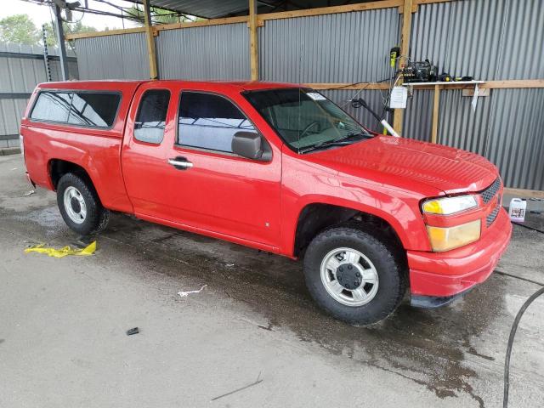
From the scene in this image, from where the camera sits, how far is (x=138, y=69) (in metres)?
9.63

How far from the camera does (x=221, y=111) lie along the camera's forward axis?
3.63m

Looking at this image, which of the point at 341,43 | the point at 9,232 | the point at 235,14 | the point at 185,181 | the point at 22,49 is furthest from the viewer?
the point at 235,14

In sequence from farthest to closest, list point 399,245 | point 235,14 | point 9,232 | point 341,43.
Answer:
point 235,14 > point 341,43 > point 9,232 > point 399,245

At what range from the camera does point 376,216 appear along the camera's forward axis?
10.6ft

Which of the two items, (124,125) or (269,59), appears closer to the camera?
(124,125)

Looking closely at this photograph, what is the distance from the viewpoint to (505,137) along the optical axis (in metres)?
6.35

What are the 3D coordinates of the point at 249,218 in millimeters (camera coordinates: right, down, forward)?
(-191, 126, 3504)

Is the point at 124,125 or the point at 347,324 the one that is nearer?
the point at 347,324

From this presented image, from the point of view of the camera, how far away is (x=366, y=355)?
2.87m

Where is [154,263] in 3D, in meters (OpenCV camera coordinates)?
(-1.25, 0.63, 4.38)

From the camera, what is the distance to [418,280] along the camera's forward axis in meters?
2.81

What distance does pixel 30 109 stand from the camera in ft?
16.8

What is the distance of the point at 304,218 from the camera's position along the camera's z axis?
3.31 metres

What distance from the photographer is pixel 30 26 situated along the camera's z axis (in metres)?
62.7

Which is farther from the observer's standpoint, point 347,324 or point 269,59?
point 269,59

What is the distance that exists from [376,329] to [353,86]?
5.14 metres

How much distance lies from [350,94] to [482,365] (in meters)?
5.53

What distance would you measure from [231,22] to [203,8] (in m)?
7.16

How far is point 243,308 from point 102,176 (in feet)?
7.21

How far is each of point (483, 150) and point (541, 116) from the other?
90 centimetres

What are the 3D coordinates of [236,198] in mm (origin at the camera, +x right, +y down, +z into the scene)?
(-300, -47, 3508)

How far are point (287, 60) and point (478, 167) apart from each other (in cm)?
531
